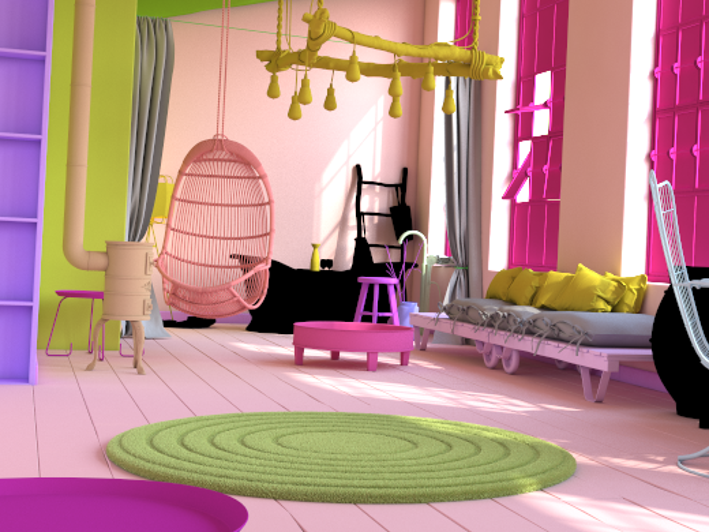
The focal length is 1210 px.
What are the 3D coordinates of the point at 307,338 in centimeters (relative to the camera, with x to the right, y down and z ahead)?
(-33, 51, 855)

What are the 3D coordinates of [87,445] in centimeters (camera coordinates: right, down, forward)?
(-109, 73, 506)

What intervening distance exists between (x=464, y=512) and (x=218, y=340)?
22.0ft

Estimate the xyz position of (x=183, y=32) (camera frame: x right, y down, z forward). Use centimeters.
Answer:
(-175, -241, 1253)

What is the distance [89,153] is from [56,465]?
16.0 ft

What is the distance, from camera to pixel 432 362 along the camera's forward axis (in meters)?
9.33

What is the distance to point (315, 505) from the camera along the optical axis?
4.06m

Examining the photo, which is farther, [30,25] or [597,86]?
[597,86]

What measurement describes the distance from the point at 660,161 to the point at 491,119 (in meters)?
2.86

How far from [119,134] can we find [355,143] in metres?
4.25

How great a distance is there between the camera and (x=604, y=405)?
23.0 feet

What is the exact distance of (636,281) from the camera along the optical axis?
8.18m

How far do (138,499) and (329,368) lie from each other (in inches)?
254

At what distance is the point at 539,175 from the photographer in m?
10.6

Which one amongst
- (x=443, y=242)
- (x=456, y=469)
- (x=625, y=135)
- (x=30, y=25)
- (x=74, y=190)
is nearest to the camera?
(x=456, y=469)

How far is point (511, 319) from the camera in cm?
852

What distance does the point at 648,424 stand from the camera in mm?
6283

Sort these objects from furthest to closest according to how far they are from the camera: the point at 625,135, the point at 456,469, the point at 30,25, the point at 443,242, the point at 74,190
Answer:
the point at 443,242 → the point at 625,135 → the point at 74,190 → the point at 30,25 → the point at 456,469

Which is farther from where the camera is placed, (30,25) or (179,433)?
(30,25)

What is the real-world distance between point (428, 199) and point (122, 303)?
5.63 metres

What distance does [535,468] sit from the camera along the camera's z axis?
4584 millimetres

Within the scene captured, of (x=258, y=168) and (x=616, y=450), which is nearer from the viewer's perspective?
(x=616, y=450)

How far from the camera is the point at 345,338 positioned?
8.41 m
